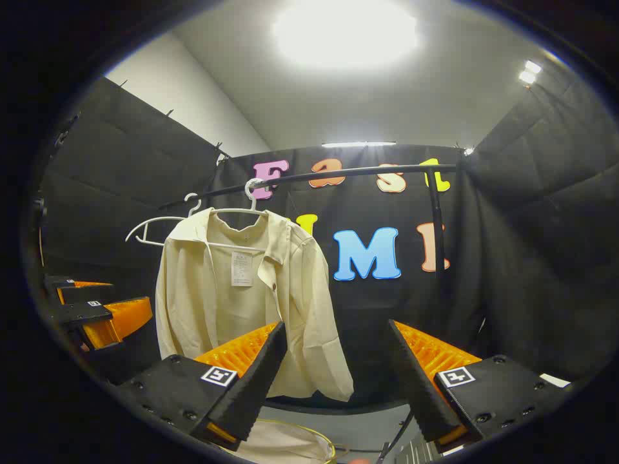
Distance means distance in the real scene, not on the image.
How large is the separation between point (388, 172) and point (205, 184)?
1310 mm

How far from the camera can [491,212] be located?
2.515 ft

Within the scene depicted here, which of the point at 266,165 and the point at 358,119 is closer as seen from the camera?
the point at 266,165

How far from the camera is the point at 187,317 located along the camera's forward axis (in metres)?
0.346

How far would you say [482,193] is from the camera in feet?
2.757

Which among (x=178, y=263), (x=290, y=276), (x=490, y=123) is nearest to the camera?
(x=178, y=263)

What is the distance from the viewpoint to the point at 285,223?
49.7 cm

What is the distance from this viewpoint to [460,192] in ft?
3.156

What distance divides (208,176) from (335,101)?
1825 millimetres

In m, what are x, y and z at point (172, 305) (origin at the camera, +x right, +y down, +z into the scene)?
(-0.299, 0.170, 0.344)

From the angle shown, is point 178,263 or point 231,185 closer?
point 178,263

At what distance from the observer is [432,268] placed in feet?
2.958

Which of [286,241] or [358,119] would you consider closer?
[286,241]

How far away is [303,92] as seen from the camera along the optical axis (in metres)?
1.959

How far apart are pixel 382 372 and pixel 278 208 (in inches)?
47.15

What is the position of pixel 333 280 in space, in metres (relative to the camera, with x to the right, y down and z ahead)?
(0.115, 0.275, 1.010)

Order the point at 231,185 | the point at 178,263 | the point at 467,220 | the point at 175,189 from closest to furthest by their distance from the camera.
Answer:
the point at 178,263 < the point at 467,220 < the point at 175,189 < the point at 231,185

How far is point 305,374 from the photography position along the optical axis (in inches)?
16.79

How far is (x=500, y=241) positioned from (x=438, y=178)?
1.933 ft

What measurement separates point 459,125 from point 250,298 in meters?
3.097

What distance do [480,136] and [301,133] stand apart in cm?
264.5

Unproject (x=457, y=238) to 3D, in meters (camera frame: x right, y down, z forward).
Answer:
(0.797, 0.034, 0.913)

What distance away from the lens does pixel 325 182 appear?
3.996 feet
